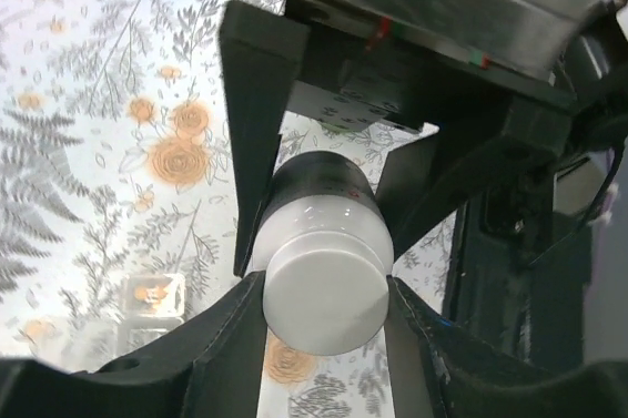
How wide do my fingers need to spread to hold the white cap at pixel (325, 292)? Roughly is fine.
Something like 4 cm.
